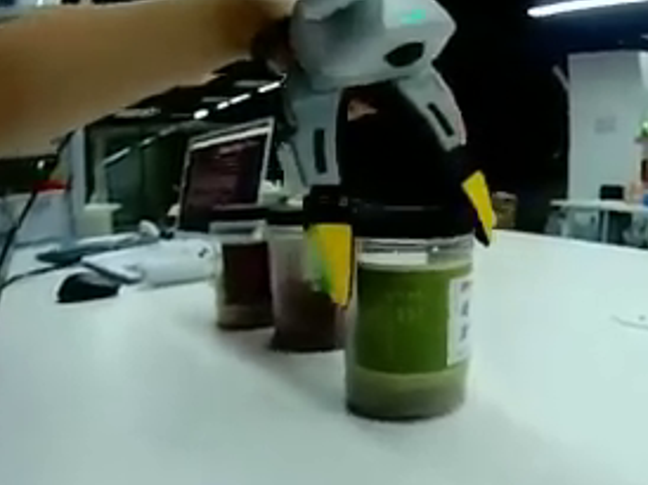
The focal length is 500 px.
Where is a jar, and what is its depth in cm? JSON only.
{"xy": [415, 254], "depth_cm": 28.6}
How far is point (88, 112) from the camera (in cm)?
27.9
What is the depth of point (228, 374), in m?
0.378
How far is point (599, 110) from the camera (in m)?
4.897
